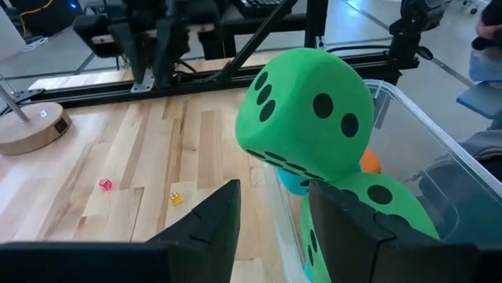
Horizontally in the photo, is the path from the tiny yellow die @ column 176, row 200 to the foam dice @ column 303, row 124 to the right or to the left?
Right.

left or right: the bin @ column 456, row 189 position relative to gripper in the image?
Right.

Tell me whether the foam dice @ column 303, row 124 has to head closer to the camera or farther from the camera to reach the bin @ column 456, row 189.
Farther.

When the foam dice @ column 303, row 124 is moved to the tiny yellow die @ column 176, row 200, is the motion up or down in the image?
Down.

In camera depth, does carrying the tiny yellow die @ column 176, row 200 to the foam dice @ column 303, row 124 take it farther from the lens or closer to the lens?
Closer.

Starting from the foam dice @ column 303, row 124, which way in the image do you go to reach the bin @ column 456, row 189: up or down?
Down.

